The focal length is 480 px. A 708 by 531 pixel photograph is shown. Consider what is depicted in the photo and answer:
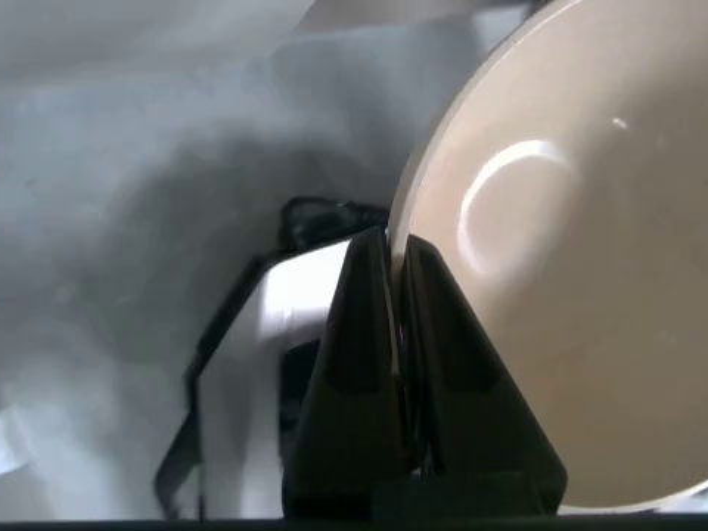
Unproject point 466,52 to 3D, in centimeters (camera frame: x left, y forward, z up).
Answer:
(-17.9, 76.9, 33.8)

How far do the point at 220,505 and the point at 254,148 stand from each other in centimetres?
45.4

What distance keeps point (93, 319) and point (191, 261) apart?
5.79 inches

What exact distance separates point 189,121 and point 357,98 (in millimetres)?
242

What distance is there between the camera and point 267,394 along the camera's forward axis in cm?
50.5

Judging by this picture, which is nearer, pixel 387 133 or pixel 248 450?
pixel 248 450

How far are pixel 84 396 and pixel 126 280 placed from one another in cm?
17.2

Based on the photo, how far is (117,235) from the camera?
25.15 inches

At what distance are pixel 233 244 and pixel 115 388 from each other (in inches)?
10.28

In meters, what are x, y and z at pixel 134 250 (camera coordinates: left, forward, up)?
(0.294, 0.650, 0.021)

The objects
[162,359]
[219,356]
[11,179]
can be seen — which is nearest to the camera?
[219,356]

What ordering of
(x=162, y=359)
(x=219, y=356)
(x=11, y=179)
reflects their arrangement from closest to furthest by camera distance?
(x=219, y=356) < (x=11, y=179) < (x=162, y=359)

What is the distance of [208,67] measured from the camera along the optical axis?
2.098 feet

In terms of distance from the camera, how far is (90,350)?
0.654m

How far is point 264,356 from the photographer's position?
49.8 centimetres

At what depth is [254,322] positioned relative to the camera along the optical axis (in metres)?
0.492

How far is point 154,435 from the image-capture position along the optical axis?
0.709 meters

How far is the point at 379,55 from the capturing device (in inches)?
28.33

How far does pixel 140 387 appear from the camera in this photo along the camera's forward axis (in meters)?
0.688

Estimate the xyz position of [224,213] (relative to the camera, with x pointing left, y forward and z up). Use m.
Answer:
(0.182, 0.683, 0.073)

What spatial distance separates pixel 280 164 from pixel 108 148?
0.730ft

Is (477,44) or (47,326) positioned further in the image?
(477,44)

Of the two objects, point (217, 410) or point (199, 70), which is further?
point (199, 70)
